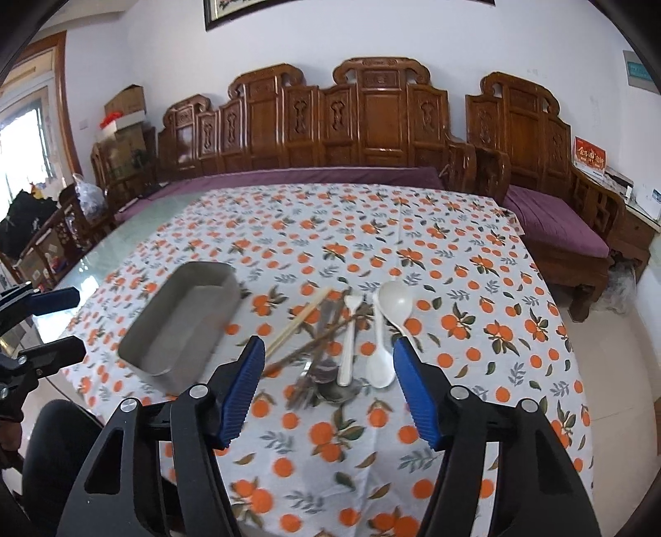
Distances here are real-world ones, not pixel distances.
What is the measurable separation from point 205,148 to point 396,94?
1.301 m

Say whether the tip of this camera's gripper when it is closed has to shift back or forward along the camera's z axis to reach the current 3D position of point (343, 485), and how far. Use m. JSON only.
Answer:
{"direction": "forward", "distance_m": 0.050}

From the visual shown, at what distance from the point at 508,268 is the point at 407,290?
0.730 feet

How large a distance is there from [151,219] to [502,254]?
105.8 cm

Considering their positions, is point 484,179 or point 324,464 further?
point 484,179

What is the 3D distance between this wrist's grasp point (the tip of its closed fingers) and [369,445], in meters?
0.157

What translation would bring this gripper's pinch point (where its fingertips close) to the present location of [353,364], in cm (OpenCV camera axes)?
(2.7, 6.5, 15.8)

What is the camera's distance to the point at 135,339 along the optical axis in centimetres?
28.6

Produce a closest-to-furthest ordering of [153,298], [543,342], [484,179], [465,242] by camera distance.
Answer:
[543,342]
[153,298]
[465,242]
[484,179]

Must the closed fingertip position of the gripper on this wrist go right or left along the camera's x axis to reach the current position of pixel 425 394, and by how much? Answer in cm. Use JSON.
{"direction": "right", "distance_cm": 3.2}

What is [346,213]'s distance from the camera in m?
0.585

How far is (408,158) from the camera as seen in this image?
1185mm

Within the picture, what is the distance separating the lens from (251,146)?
1388 millimetres

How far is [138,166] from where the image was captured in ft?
4.614

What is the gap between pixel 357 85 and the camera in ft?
3.544

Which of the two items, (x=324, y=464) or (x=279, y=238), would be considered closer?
(x=324, y=464)

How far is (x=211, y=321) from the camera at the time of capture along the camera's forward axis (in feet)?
1.014

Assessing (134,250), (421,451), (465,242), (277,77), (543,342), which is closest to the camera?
(421,451)

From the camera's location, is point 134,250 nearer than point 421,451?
No

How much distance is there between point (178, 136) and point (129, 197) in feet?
1.960

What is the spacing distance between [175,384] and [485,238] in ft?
1.982

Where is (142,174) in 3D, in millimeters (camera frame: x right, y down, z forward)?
(-1482, -828, 1491)

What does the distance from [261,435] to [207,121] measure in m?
1.880

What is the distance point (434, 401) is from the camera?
2.82 inches

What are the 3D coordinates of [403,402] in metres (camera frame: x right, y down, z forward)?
(0.080, 0.133, 0.243)

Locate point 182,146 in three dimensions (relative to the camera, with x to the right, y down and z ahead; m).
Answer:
(-1.123, -1.013, 1.518)

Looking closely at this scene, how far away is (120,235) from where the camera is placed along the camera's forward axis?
0.697m
